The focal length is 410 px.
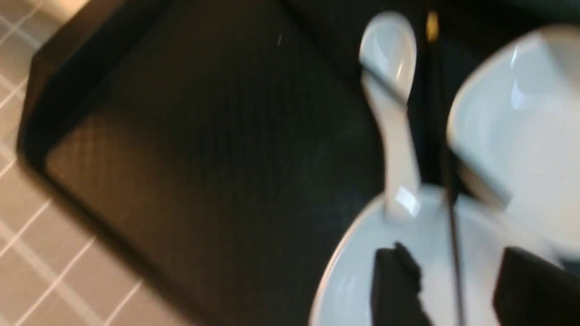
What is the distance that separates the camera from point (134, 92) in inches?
12.67

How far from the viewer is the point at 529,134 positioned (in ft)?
0.944

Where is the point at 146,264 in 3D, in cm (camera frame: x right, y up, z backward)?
(-10.2, -6.3, -27.8)

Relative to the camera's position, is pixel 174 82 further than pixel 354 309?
Yes

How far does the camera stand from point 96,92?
0.324 meters

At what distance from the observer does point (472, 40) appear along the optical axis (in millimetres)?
316

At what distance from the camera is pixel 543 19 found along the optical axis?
0.992ft

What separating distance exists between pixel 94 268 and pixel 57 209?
2.09 inches

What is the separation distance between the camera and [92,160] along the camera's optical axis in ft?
1.001

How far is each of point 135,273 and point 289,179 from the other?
122 millimetres

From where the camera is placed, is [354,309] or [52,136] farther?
[52,136]

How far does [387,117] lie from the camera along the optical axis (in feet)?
0.901

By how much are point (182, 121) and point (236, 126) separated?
1.64 inches

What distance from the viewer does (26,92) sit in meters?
0.302

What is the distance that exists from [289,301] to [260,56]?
185 mm

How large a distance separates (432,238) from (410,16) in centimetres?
17.9

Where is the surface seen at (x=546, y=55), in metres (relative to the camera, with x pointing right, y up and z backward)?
(0.172, 0.080, -0.286)

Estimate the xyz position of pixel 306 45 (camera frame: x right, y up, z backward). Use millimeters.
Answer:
(6, 98, -325)

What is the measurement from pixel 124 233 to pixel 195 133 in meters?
0.086

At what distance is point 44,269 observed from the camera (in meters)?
0.283
